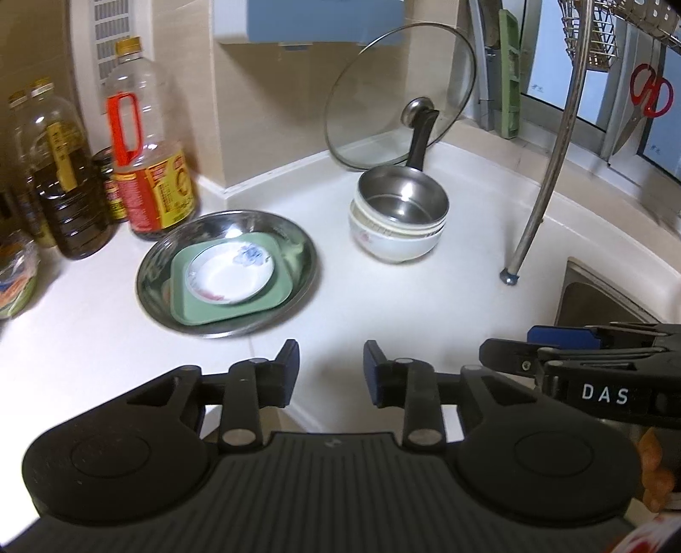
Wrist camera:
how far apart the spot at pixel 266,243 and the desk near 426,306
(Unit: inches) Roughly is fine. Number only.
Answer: 9
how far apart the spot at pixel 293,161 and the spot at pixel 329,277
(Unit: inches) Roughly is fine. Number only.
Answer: 9
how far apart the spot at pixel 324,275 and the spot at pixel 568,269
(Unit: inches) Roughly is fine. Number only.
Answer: 17
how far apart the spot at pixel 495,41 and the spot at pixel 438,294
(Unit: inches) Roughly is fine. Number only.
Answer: 21
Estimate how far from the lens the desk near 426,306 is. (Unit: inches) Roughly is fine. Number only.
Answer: 14
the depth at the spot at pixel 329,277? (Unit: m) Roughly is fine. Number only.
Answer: 0.39
